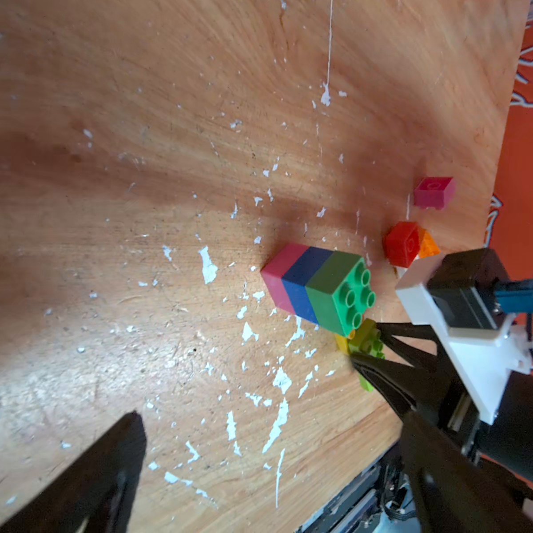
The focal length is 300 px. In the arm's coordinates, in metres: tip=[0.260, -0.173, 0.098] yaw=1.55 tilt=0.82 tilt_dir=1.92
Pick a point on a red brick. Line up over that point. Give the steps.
Red brick: pixel (402, 243)
Going straight down, the gripper lands at: (159, 340)
Error right in the picture: about 0.228 m
Error up in the picture: about 0.023 m
Picture right, in the arm's axes = (cos(yaw), sin(yaw)) = (cos(1.55), sin(1.55)) = (0.021, 1.000)
Picture up, in the arm's axes = (-sin(yaw), cos(yaw)) = (-1.000, 0.021)
Move = error right * picture right + error up * picture up = 0.228 * (0.021, 1.000) + 0.023 * (-1.000, 0.021) = (-0.018, 0.228) m
New position = tip + move = (0.260, -0.173) + (-0.018, 0.228) = (0.242, 0.055) m
Length of the move = sqrt((-0.018)^2 + 0.228^2) = 0.229 m
Already lined up (within 0.02 m)? 0.229 >= 0.02, so no
